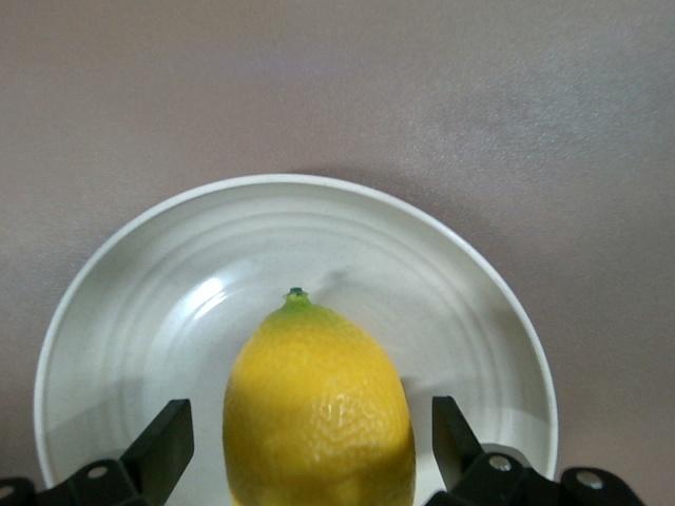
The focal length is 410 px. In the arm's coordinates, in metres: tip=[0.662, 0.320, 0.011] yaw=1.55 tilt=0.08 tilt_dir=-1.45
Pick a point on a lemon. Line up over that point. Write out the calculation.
Lemon: at (316, 411)
Spot straight below the gripper: (313, 403)
Offset right in the image ≈ 0.008 m
Offset up in the image ≈ 0.021 m
Image right, in the arm's axes = (cos(yaw), sin(yaw)) = (cos(1.55), sin(1.55)) = (0.021, 1.000)
Image up, in the arm's axes = (-sin(yaw), cos(yaw)) = (-1.000, 0.021)
Move = offset right × image right + offset up × image up = 0.008 × (0.021, 1.000) + 0.021 × (-1.000, 0.021) = (-0.021, 0.008) m
Target = tip + move = (0.662, 0.320) + (-0.021, 0.008) = (0.641, 0.328) m
Length of the move = √((-0.021)² + 0.008²) = 0.022 m
Lined up before the move (within 0.02 m)? 0.022 ≥ 0.02, so no
